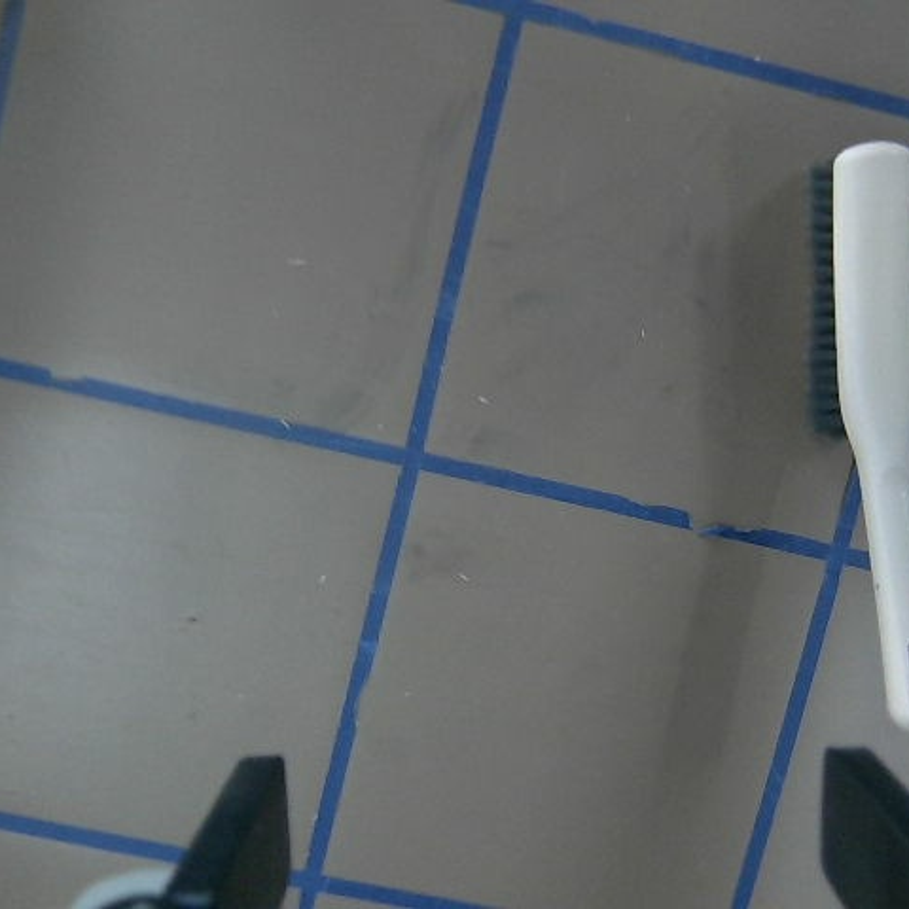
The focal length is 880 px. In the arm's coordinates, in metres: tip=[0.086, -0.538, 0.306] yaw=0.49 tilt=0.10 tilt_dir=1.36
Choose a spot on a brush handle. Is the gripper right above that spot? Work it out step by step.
Brush handle: pixel (873, 175)
Where the gripper would land: (475, 550)
Gap right in the image: about 0.189 m
Gap up in the image: about 0.179 m
Image right, in the arm's axes = (cos(yaw), sin(yaw)) = (cos(0.49), sin(0.49)) = (0.882, 0.471)
Image up, in the arm's axes = (-sin(yaw), cos(yaw)) = (-0.471, 0.882)
Move = gap right * image right + gap up * image up = 0.189 * (0.882, 0.471) + 0.179 * (-0.471, 0.882) = (0.082, 0.247) m
Target = tip + move = (0.086, -0.538) + (0.082, 0.247) = (0.168, -0.291) m
Length of the move = sqrt(0.082^2 + 0.247^2) = 0.260 m
Lined up (within 0.02 m)? 0.260 >= 0.02, so no
